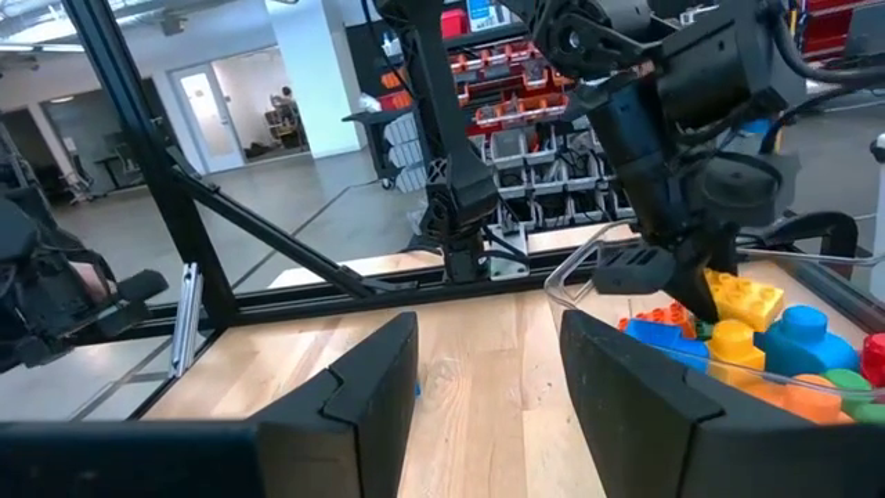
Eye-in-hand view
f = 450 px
To decrease the gap between the blue brick near (658, 334) and the green brick near (844, 374) by moving only the blue brick near (658, 334), do I sweep it left or right in the image? right
In the camera image, which way does the gripper travel when it goes straight from the green brick near (844, 374) over to the blue brick near (658, 334): right or left? left
